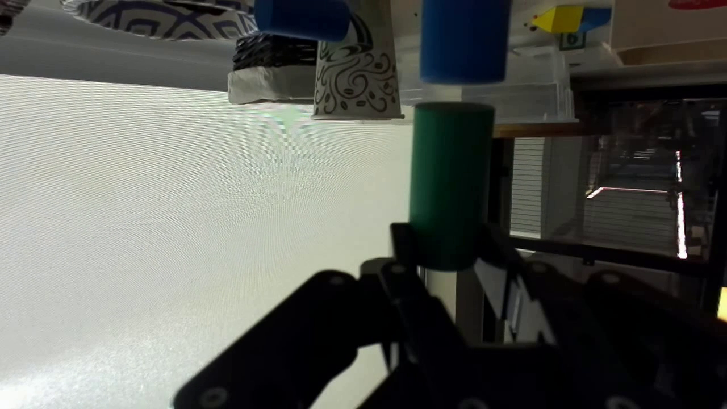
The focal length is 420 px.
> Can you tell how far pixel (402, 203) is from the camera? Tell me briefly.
In camera coordinates, pixel (402, 203) has a depth of 45.0 inches.
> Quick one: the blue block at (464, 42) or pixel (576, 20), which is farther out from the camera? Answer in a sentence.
Looking at pixel (576, 20) and the blue block at (464, 42), the one further back is pixel (576, 20).
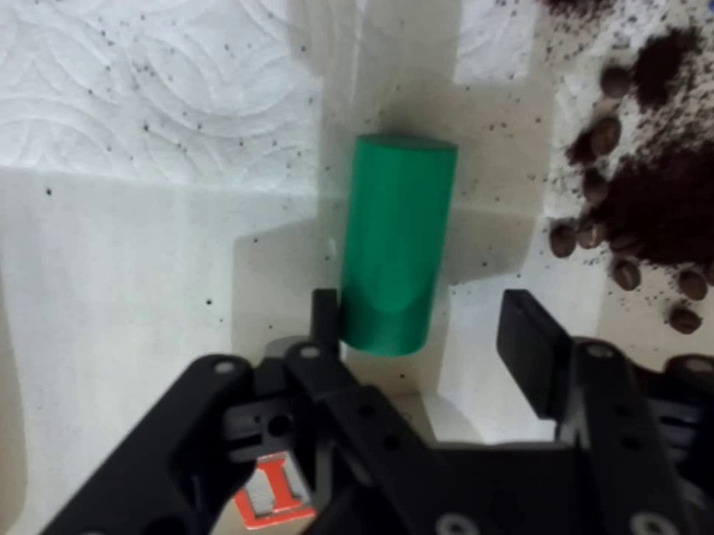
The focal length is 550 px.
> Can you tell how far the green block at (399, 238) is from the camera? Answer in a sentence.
In camera coordinates, the green block at (399, 238) has a depth of 5.7 inches.
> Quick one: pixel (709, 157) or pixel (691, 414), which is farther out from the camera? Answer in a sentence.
Looking at pixel (691, 414) and pixel (709, 157), the one further back is pixel (709, 157).
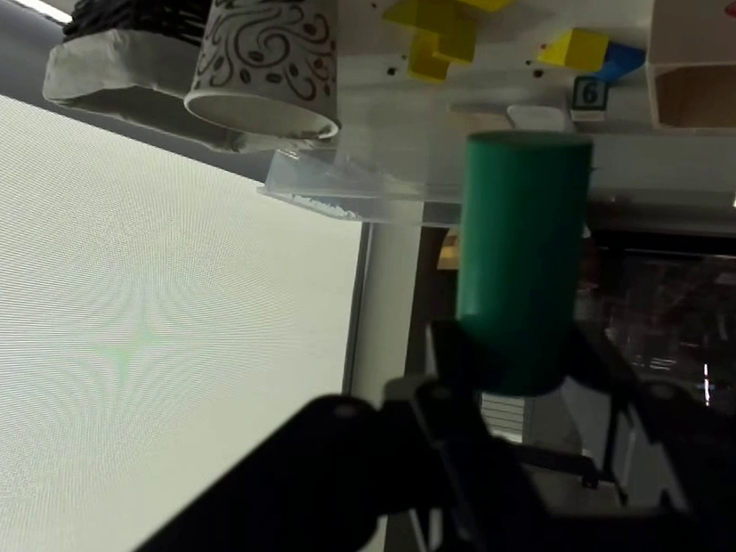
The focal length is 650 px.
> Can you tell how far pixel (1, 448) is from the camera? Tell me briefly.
In camera coordinates, pixel (1, 448) has a depth of 26.1 inches.
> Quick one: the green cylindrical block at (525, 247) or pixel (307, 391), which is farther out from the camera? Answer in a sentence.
Looking at pixel (307, 391) and the green cylindrical block at (525, 247), the one further back is pixel (307, 391).
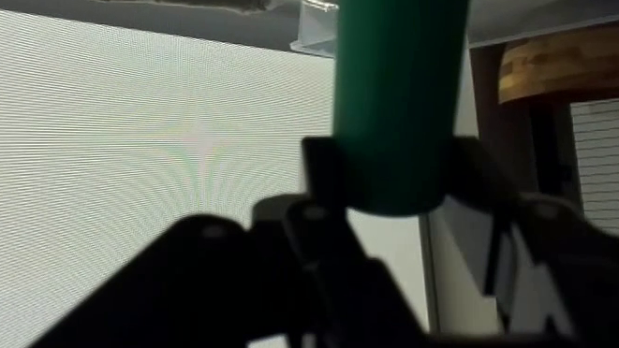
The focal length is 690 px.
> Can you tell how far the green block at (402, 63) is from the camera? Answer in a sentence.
In camera coordinates, the green block at (402, 63) has a depth of 5.6 inches.
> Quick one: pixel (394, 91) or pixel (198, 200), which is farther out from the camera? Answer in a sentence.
Looking at pixel (198, 200) and pixel (394, 91), the one further back is pixel (198, 200).
